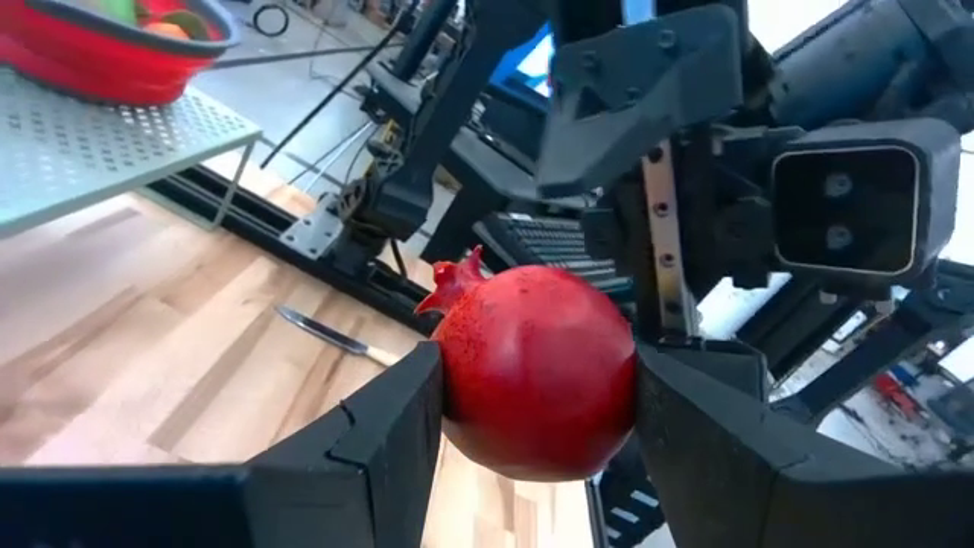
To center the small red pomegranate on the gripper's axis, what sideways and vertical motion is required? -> 0.2 cm left, then 1.2 cm up
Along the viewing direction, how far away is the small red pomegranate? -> About 9.6 cm
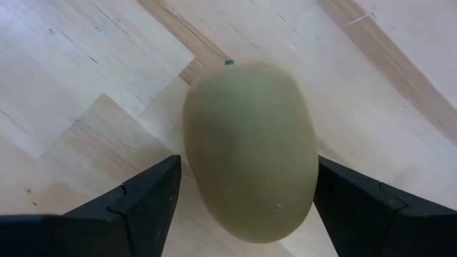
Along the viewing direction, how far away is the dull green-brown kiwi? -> About 7.9 cm
